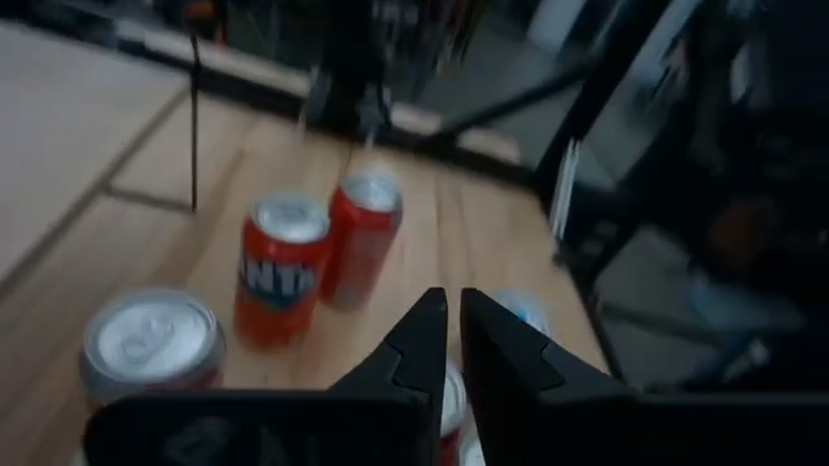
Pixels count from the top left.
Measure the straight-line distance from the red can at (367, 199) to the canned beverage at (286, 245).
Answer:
I'd say 0.093 meters.
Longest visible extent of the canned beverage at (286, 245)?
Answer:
Probably 0.124 meters.
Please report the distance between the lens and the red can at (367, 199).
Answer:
About 0.354 meters.
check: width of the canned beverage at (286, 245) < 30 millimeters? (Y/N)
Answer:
N
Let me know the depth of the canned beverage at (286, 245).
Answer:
Its depth is about 0.282 meters.
